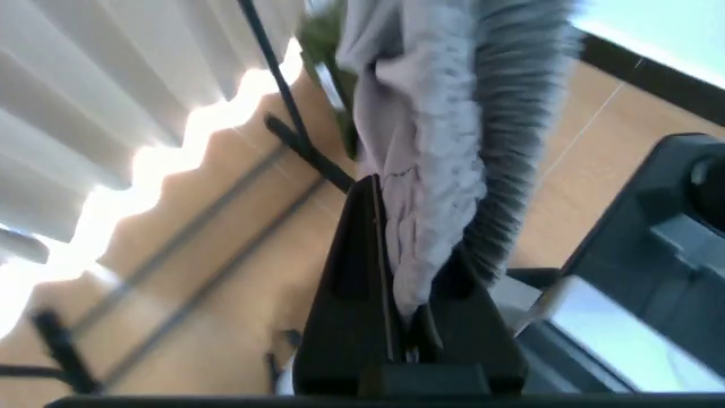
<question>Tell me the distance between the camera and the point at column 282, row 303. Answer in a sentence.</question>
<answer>The camera sees the point at column 282, row 303 at a depth of 0.870 meters.</answer>
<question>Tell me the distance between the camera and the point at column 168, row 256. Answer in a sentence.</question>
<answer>The camera sees the point at column 168, row 256 at a depth of 0.937 meters.</answer>
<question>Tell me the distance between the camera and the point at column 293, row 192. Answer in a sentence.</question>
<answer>The camera sees the point at column 293, row 192 at a depth of 0.976 meters.</answer>
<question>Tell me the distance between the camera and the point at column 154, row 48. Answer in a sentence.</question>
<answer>The camera sees the point at column 154, row 48 at a depth of 0.819 meters.</answer>
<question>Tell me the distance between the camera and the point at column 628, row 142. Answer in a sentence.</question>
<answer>The camera sees the point at column 628, row 142 at a depth of 0.922 meters.</answer>
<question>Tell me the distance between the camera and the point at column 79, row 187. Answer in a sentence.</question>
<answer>The camera sees the point at column 79, row 187 at a depth of 0.886 meters.</answer>
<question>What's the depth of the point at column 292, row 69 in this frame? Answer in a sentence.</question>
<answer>The depth of the point at column 292, row 69 is 1.099 meters.</answer>
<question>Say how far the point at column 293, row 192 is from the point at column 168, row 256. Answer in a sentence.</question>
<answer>The vector from the point at column 293, row 192 to the point at column 168, row 256 has a length of 0.356 meters.</answer>
